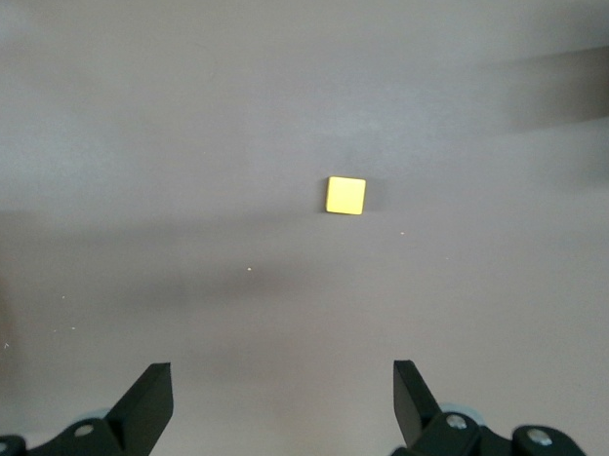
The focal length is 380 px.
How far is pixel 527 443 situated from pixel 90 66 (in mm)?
669

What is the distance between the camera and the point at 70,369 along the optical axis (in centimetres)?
64.3

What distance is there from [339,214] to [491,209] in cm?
23.4

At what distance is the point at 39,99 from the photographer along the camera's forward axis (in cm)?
57.2

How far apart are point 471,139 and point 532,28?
172 mm

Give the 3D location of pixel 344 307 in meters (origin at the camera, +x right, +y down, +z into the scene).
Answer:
(0.064, 0.129, 0.609)

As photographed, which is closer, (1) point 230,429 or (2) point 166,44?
(2) point 166,44

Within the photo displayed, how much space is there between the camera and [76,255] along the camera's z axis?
0.610 m

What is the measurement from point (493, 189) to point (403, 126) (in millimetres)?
168

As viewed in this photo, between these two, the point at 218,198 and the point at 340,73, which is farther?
the point at 218,198

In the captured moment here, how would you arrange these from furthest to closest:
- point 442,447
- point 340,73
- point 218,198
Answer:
point 218,198, point 340,73, point 442,447

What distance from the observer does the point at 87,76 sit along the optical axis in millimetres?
565

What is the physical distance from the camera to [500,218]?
577mm

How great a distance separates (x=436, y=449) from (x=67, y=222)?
65.7 cm

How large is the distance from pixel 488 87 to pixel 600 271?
0.340 metres

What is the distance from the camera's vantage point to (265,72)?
0.556 meters

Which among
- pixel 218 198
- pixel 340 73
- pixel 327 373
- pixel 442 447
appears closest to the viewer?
pixel 442 447

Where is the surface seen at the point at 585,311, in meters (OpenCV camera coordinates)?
(0.451, 0.134, 0.596)

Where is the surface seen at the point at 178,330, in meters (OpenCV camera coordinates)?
(-0.210, 0.171, 0.625)

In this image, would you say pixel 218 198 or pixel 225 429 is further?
pixel 225 429

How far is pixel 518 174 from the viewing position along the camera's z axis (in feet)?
1.855

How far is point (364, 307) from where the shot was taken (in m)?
0.608

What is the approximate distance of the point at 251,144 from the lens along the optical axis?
574mm
